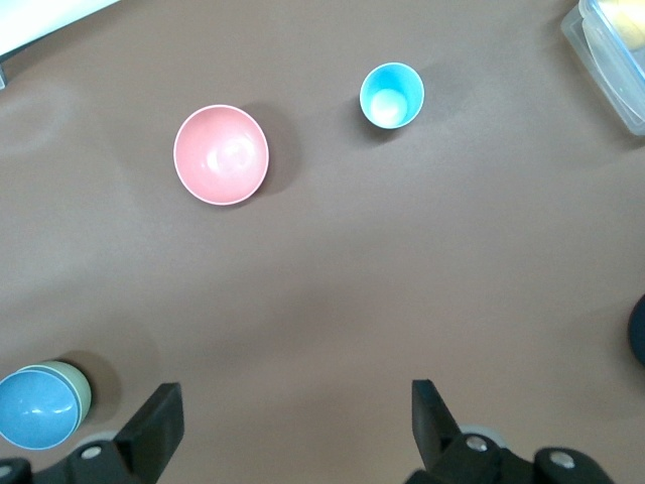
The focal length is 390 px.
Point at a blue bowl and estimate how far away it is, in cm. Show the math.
Location: (38, 405)
Edges: (39, 371), (39, 449)
Apparent size = 449 - 371 = 78 px
Physical size ≈ 11.7 cm
Depth = focal length · physical size / apparent size = 390 · 11.7 / 78 = 58.5 cm
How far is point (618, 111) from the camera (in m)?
0.506
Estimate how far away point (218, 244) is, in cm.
60.7
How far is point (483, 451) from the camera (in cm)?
10.0
